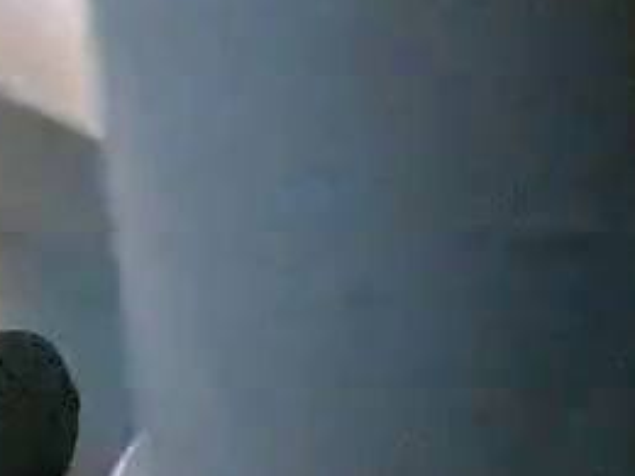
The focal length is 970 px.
In this picture, how far from the camera is the tube @ (475, 216)? -> 44 mm.
what is distance of the surface at (462, 145) to the camera -> 42 mm.
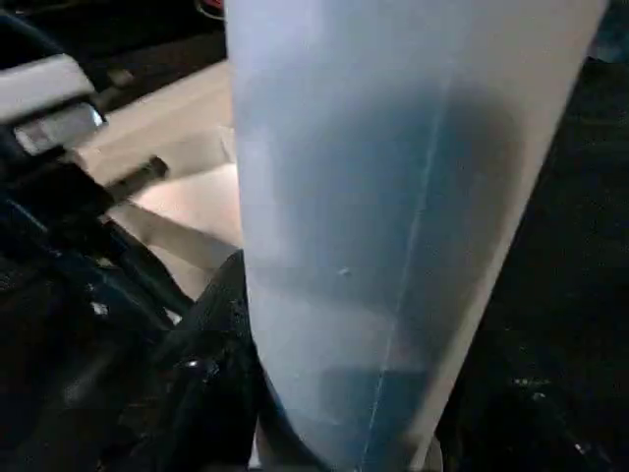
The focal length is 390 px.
In this picture, how far from the camera is the leg @ (393, 247)? -> 50 mm.
what is distance of the surface at (493, 358) to the camera -> 66 mm.
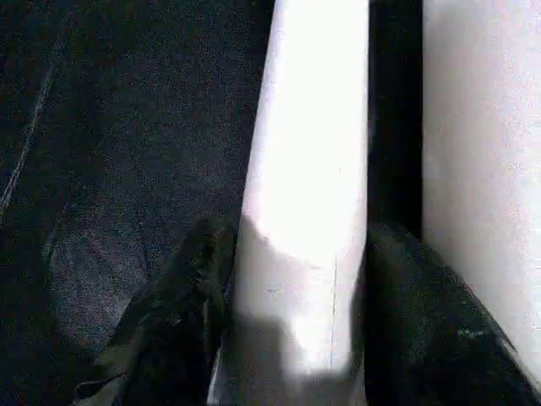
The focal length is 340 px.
In this picture, how far from the camera is the leg @ (308, 168)? -> 93 mm.
what is distance of the surface at (259, 379) to the camera -> 81 mm.
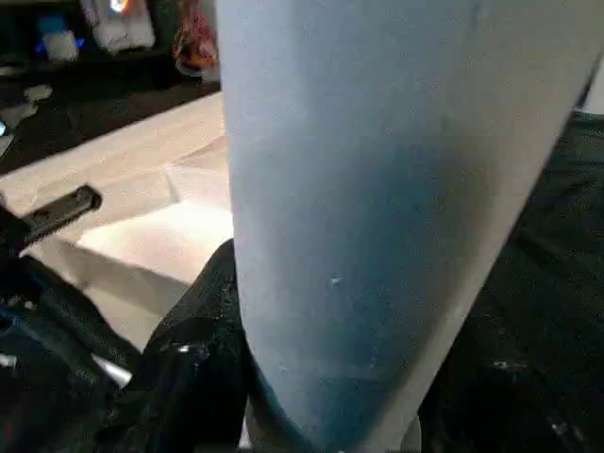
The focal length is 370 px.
In this picture, how far from the camera is the surface at (316, 435)? -> 71 mm.
what is distance of the tube @ (377, 188) to the camera -> 47 mm.
